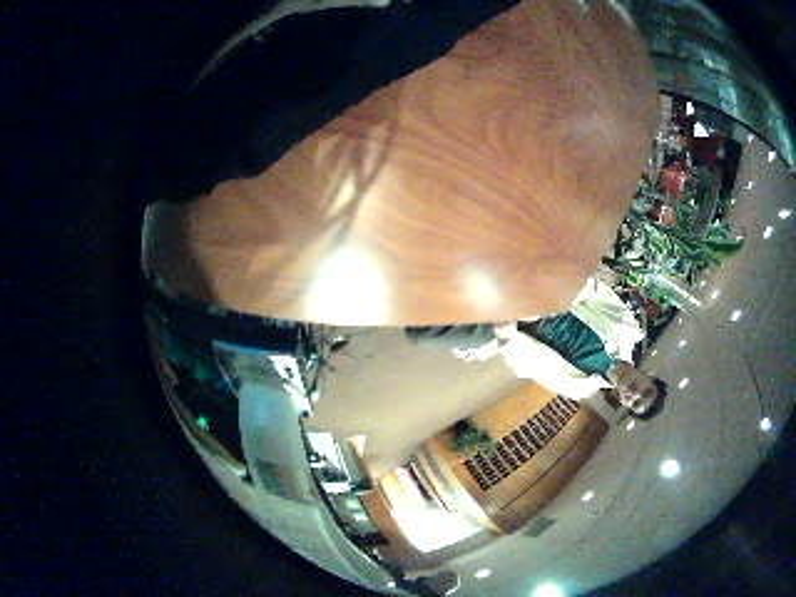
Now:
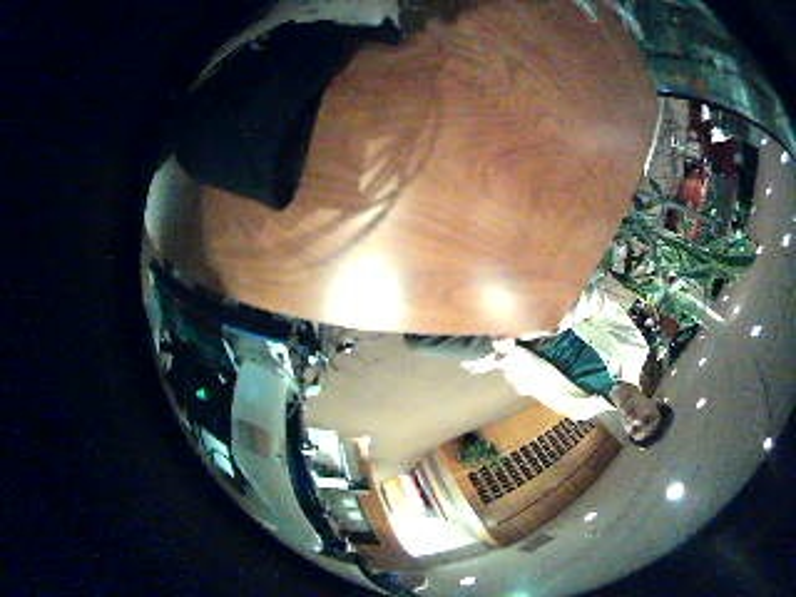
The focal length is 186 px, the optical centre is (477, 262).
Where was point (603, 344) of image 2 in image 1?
[599, 324]
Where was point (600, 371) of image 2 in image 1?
[598, 351]
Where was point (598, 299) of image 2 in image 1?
[593, 282]
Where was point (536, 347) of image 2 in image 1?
[536, 330]
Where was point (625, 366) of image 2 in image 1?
[621, 345]
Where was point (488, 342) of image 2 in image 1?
[490, 329]
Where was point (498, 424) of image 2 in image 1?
[489, 409]
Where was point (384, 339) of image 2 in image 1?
[377, 334]
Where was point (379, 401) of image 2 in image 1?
[374, 398]
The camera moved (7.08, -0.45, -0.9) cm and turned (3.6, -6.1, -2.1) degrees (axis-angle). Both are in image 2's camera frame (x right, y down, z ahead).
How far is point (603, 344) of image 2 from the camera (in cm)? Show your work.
In image 1: (599, 324)
Lens distortion: too large to triangulate
Depth ≈ 58.5 cm
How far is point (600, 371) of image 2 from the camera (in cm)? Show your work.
In image 1: (598, 351)
Lens distortion: too large to triangulate
Depth ≈ 56.5 cm
